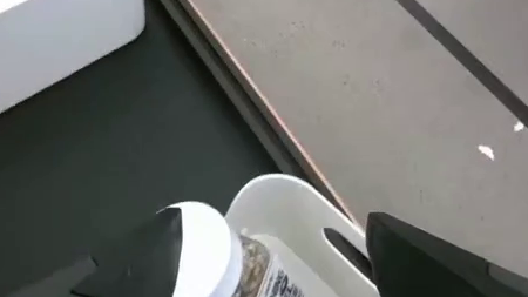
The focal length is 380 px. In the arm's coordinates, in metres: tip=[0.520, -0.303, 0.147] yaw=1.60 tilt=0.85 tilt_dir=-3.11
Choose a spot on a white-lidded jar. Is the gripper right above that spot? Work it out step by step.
White-lidded jar: at (222, 287)
Spot straight below the gripper: (270, 254)
Gap right in the image: about -0.016 m
Gap up in the image: about -0.015 m
Image right, in the arm's axes = (cos(yaw), sin(yaw)) = (cos(1.60), sin(1.60)) = (-0.029, 1.000)
Image up, in the arm's axes = (-sin(yaw), cos(yaw)) = (-1.000, -0.029)
Move = gap right * image right + gap up * image up = -0.016 * (-0.029, 1.000) + (-0.015) * (-1.000, -0.029) = (0.015, -0.016) m
New position = tip + move = (0.520, -0.303) + (0.015, -0.016) = (0.535, -0.319) m
Distance to move = sqrt(0.015^2 + (-0.016)^2) = 0.022 m
Lined up (within 0.02 m)? 0.022 >= 0.02, so no
